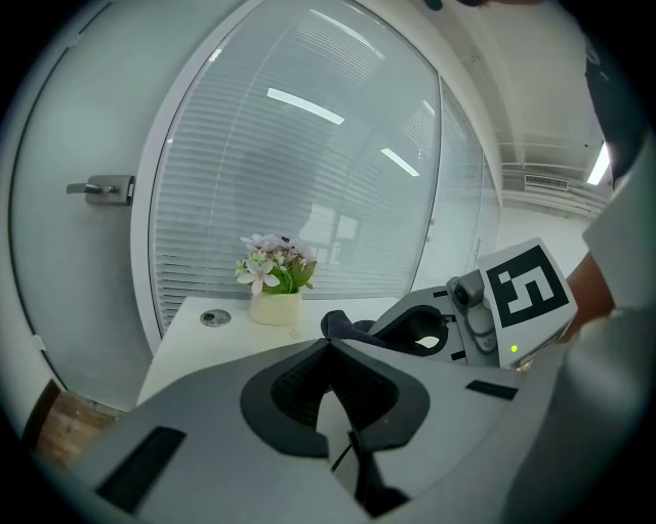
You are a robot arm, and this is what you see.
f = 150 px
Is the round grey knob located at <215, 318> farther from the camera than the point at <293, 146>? no
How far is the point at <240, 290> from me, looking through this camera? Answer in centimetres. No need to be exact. 40 cm
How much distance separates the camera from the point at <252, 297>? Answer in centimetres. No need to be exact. 32 cm
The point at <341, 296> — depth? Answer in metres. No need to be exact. 0.58 m
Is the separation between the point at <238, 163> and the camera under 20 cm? no
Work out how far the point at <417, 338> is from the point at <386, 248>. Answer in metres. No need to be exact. 0.50 m
